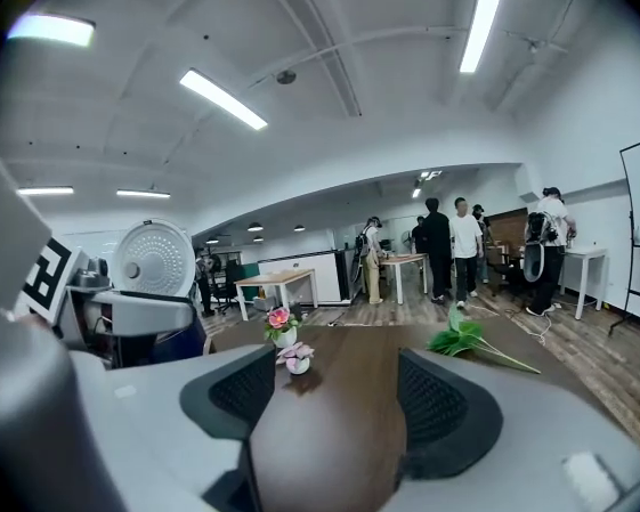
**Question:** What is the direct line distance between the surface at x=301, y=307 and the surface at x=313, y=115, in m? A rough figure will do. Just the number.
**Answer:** 3.6

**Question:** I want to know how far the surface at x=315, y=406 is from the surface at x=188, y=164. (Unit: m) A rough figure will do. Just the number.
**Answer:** 5.1

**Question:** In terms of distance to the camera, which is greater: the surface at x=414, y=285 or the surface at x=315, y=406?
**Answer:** surface at x=414, y=285

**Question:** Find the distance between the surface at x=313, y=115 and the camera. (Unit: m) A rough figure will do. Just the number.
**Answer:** 2.7

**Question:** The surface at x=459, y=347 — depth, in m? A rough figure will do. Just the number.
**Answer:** 0.3

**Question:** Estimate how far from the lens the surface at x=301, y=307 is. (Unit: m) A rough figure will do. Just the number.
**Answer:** 3.2

